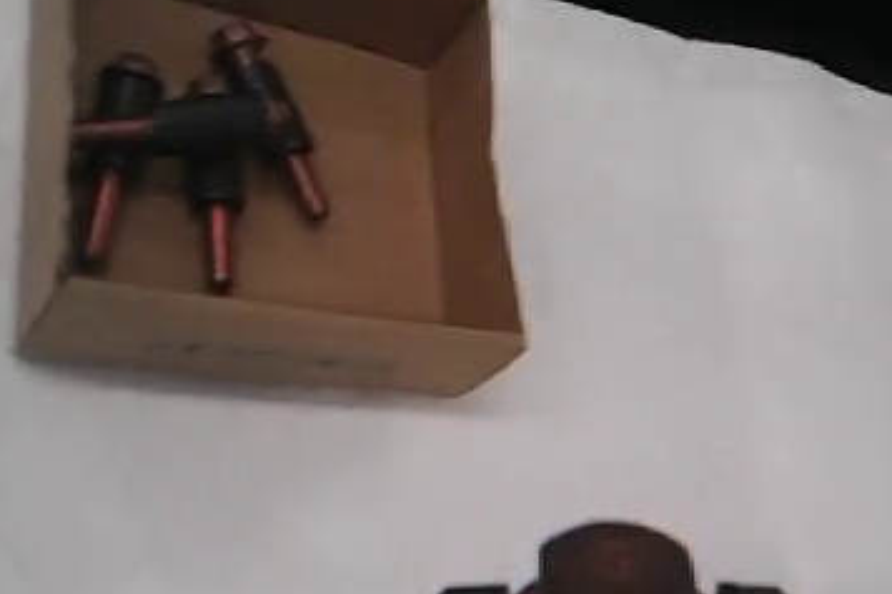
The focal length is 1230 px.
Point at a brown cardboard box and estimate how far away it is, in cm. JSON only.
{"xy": [389, 294], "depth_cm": 44.3}
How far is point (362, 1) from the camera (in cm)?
45.4
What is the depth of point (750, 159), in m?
0.591
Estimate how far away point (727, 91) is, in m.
0.598
